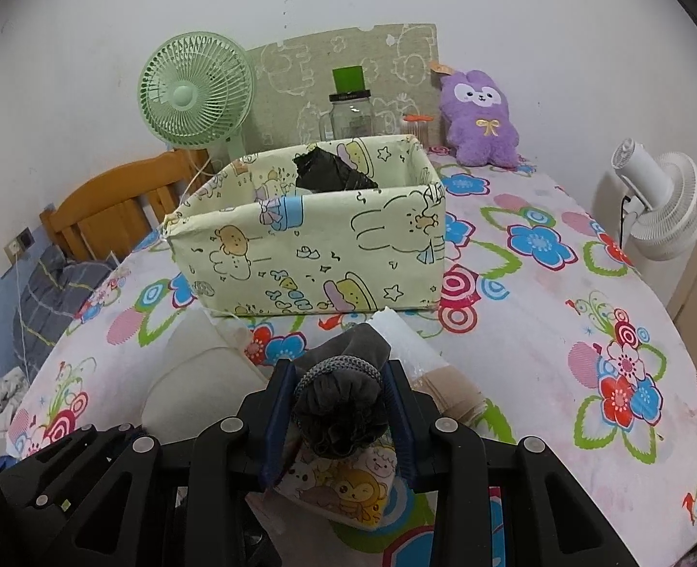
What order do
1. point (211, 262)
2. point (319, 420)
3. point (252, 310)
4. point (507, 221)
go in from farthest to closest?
point (507, 221), point (252, 310), point (211, 262), point (319, 420)

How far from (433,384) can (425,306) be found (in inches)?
2.73

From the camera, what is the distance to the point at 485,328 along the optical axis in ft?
0.644

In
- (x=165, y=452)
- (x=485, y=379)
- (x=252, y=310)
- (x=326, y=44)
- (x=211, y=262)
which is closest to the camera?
(x=165, y=452)

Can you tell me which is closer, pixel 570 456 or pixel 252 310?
pixel 570 456

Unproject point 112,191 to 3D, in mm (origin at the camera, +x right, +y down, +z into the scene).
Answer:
(-717, -293, 669)

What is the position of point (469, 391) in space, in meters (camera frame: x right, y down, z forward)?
(0.067, 0.059, 0.148)

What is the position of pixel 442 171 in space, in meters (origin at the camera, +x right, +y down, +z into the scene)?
(0.155, -0.184, 0.448)

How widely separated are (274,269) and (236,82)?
14.34 inches

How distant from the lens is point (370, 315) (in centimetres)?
22.0

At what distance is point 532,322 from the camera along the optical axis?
0.626 feet

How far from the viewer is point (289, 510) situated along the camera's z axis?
0.391ft

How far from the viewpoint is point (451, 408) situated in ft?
0.462

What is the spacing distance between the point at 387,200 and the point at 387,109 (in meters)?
0.507

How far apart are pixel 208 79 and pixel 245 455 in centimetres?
48.4

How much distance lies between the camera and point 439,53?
0.450 metres

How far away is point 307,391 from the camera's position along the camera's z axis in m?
0.102

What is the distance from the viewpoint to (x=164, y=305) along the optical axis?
273mm

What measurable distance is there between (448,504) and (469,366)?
138 millimetres

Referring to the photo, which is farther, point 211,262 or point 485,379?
point 211,262

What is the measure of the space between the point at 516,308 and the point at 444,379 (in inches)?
3.81

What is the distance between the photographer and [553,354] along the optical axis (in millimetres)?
166

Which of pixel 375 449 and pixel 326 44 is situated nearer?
pixel 375 449
